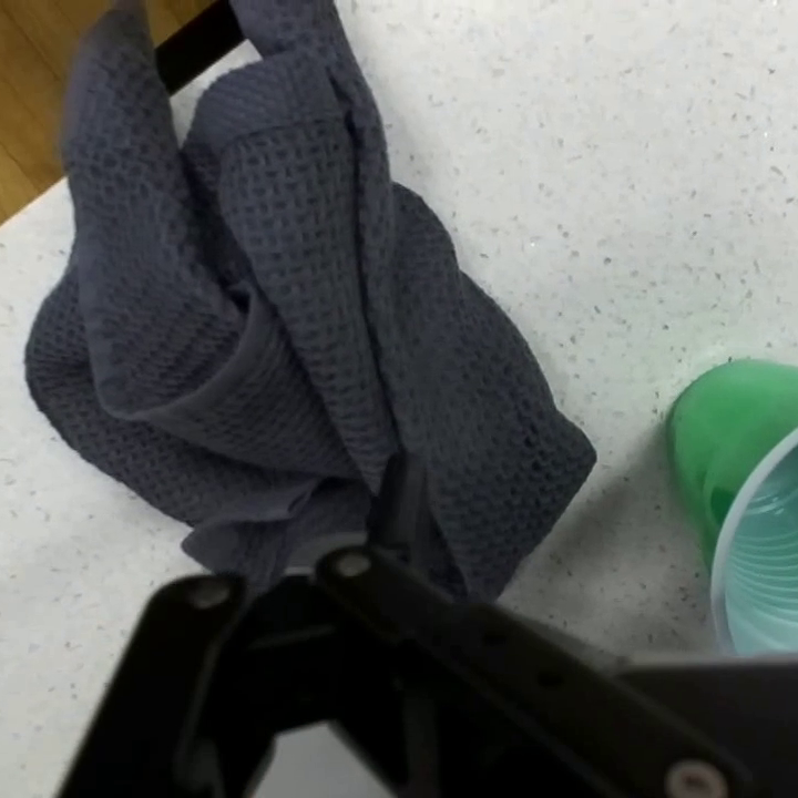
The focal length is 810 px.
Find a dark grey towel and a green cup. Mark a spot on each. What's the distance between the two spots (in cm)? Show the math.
Dark grey towel: pixel (297, 277), depth ~ 20.4 cm
Green cup: pixel (774, 416), depth ~ 19.6 cm
Difference across the image ~ 12.2 cm
Depth difference = 20.4 - 19.6 = 0.8 cm
Total distance = sqrt(difference across the image**2 + depth difference**2) = sqrt(12.2**2 + 0.8**2) = 12.2 cm
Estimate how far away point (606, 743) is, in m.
0.073
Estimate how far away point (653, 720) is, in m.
0.076
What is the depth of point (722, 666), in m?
0.093
